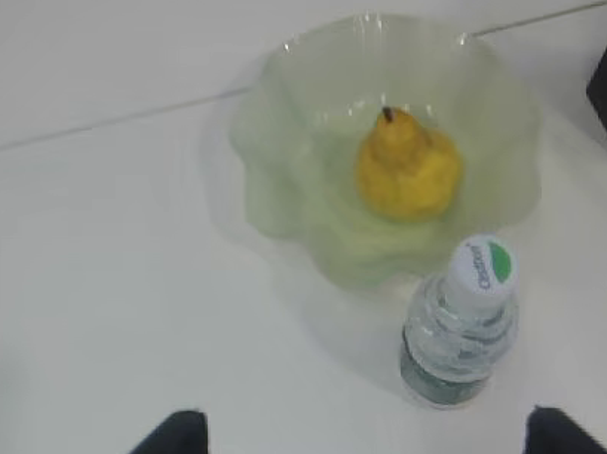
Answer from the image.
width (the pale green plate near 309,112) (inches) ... 8.2
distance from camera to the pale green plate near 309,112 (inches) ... 21.8
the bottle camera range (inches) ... 14.3
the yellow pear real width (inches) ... 2.9
